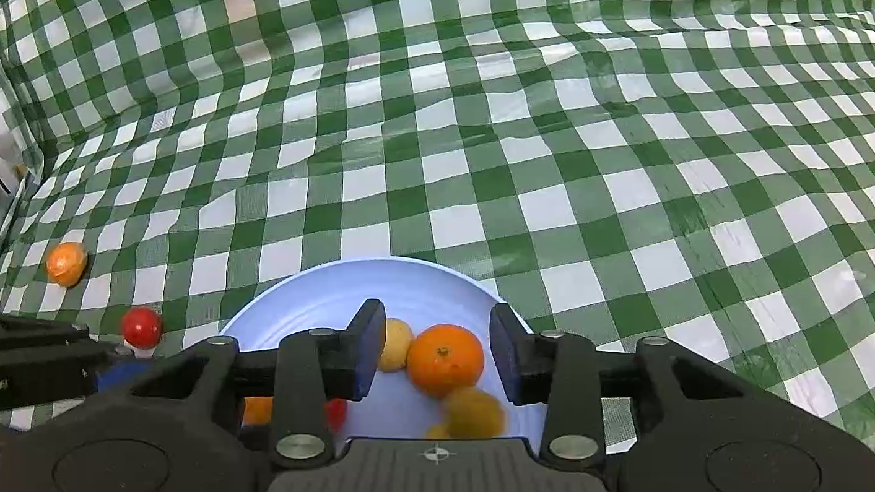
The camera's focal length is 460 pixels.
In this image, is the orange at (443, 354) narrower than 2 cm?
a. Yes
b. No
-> b
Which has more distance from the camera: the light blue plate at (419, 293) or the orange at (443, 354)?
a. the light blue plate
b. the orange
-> a
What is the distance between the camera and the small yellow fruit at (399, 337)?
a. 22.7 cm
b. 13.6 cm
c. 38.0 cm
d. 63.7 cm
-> a
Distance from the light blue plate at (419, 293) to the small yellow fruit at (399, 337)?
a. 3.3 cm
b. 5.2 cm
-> a
